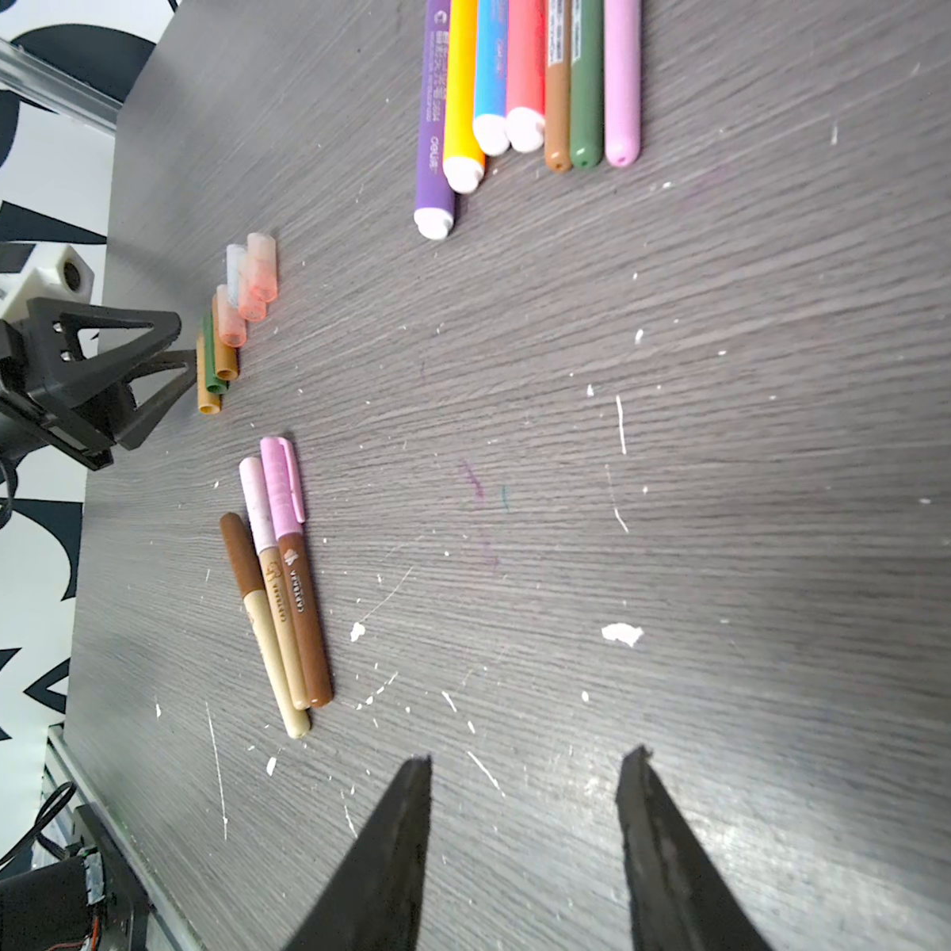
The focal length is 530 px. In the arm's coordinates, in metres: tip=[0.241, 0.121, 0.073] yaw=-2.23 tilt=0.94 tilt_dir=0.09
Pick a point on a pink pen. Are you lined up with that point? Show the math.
Pink pen: pixel (616, 70)
Spot straight below the gripper: (685, 715)
Offset right in the image ≈ -0.003 m
Offset up in the image ≈ 0.174 m
Image right, in the arm's axes = (cos(yaw), sin(yaw)) = (cos(-2.23), sin(-2.23)) = (-0.612, -0.790)
Image up, in the arm's axes = (-sin(yaw), cos(yaw)) = (0.790, -0.612)
Move = offset right × image right + offset up × image up = -0.003 × (-0.612, -0.790) + 0.174 × (0.790, -0.612) = (0.139, -0.104) m
Goal = tip + move = (0.241, 0.121) + (0.139, -0.104) = (0.380, 0.017) m
Length of the move = √(0.139² + (-0.104)²) = 0.174 m
Lined up (within 0.02 m)? 0.174 ≥ 0.02, so no
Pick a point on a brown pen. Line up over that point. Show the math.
Brown pen: pixel (284, 483)
Spot straight below the gripper: (685, 715)
Offset right in the image ≈ -0.214 m
Offset up in the image ≈ 0.080 m
Image right, in the arm's axes = (cos(yaw), sin(yaw)) = (cos(-2.23), sin(-2.23)) = (-0.612, -0.790)
Image up, in the arm's axes = (-sin(yaw), cos(yaw)) = (0.790, -0.612)
Move = offset right × image right + offset up × image up = -0.214 × (-0.612, -0.790) + 0.080 × (0.790, -0.612) = (0.194, 0.120) m
Goal = tip + move = (0.241, 0.121) + (0.194, 0.120) = (0.435, 0.241) m
Length of the move = √(0.194² + 0.120²) = 0.228 m
Lined up already (within 0.02 m)? 0.228 ≥ 0.02, so no
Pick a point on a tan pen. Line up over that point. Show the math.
Tan pen: pixel (236, 536)
Spot straight below the gripper: (685, 715)
Offset right in the image ≈ -0.269 m
Offset up in the image ≈ 0.056 m
Image right, in the arm's axes = (cos(yaw), sin(yaw)) = (cos(-2.23), sin(-2.23)) = (-0.612, -0.790)
Image up, in the arm's axes = (-sin(yaw), cos(yaw)) = (0.790, -0.612)
Move = offset right × image right + offset up × image up = -0.269 × (-0.612, -0.790) + 0.056 × (0.790, -0.612) = (0.209, 0.178) m
Goal = tip + move = (0.241, 0.121) + (0.209, 0.178) = (0.450, 0.299) m
Length of the move = √(0.209² + 0.178²) = 0.275 m
Lined up already (within 0.02 m)? 0.275 ≥ 0.02, so no
